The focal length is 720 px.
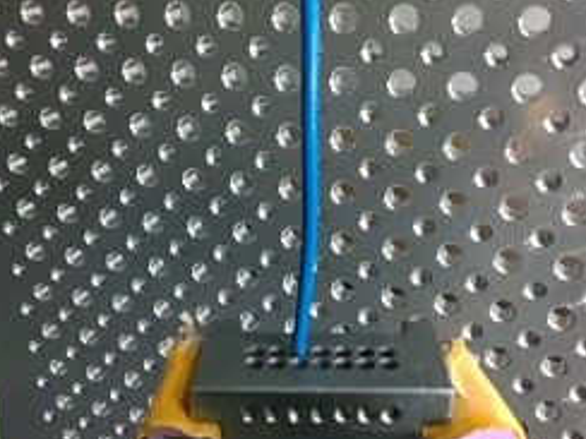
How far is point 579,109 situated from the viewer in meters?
0.228

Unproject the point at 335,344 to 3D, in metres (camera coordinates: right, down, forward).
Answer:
(0.007, 0.021, 0.120)

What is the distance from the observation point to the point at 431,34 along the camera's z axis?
0.771 feet

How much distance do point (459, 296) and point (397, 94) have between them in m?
0.077

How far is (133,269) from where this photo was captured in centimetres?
30.8

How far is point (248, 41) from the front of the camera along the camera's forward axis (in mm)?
256

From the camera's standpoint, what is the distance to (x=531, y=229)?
24.7 cm

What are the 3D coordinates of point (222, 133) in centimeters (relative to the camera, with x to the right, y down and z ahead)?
(-2.6, -3.2, 27.2)

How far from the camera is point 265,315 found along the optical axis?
0.295m

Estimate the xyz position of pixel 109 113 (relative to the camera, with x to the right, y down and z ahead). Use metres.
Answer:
(-0.071, -0.041, 0.284)

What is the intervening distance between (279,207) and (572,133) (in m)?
0.106

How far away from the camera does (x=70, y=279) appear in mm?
321

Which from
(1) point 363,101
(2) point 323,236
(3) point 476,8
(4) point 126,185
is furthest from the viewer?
(4) point 126,185

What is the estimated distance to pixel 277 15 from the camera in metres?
0.250

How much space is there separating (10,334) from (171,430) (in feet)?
0.869

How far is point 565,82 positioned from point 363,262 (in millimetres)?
94

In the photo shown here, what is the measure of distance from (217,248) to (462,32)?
0.125m

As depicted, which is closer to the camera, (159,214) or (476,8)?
(476,8)

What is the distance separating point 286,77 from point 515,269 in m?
0.106

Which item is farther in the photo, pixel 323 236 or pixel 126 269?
pixel 126 269

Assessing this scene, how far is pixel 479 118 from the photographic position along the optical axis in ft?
0.786

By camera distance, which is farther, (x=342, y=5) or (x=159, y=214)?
(x=159, y=214)

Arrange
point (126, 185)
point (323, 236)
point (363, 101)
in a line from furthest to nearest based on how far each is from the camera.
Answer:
point (126, 185)
point (323, 236)
point (363, 101)
